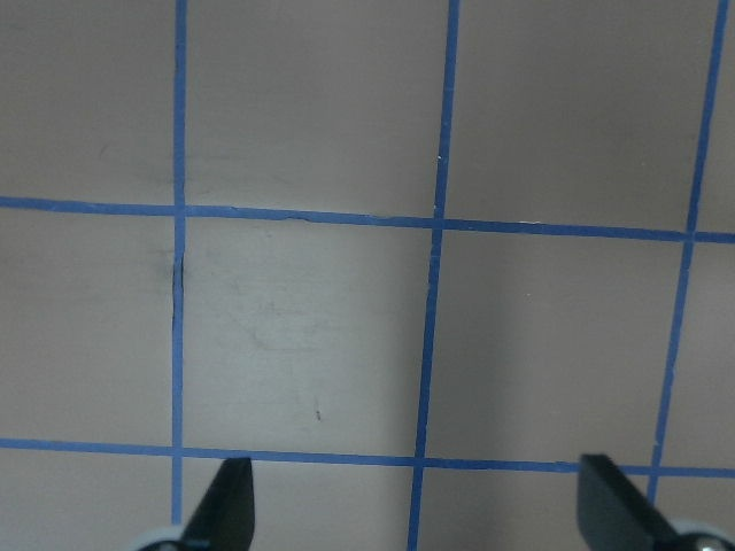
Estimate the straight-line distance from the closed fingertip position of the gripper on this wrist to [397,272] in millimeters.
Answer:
351

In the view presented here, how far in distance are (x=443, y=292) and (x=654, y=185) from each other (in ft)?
0.72

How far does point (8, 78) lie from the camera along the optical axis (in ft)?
1.55

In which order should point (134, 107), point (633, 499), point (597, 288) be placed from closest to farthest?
point (633, 499) < point (134, 107) < point (597, 288)

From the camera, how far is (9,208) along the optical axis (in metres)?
0.49

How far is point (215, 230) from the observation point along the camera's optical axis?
1.630 feet

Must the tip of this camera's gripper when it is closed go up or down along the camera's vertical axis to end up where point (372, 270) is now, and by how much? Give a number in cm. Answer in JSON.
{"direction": "up", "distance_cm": 6.3}

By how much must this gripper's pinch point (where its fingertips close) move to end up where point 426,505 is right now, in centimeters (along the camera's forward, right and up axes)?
(37.9, 4.3, -17.7)

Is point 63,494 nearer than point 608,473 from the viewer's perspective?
No

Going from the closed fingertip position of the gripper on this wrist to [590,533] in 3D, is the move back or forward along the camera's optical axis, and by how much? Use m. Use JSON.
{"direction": "back", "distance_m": 0.024}

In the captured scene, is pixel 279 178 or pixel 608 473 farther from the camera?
pixel 279 178

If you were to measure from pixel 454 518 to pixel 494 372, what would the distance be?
0.16 metres

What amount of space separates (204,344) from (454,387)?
246 mm

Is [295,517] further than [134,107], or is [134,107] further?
[295,517]

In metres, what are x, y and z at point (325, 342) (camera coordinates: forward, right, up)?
(0.514, -0.045, -0.066)

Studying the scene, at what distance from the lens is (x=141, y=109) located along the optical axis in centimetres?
48.0

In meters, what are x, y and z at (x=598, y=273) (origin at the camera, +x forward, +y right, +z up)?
(0.510, 0.217, 0.001)

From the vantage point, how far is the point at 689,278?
512 millimetres

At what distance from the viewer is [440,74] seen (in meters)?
0.48

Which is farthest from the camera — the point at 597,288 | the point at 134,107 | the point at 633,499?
the point at 597,288

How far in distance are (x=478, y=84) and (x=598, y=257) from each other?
19.9 centimetres

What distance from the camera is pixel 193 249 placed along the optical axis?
0.50m

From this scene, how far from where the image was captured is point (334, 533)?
0.54m

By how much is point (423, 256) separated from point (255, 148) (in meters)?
0.18

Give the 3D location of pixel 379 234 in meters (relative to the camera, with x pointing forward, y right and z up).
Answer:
(0.501, 0.007, 0.038)

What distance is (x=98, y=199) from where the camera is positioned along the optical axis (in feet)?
1.61

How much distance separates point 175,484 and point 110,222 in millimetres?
267
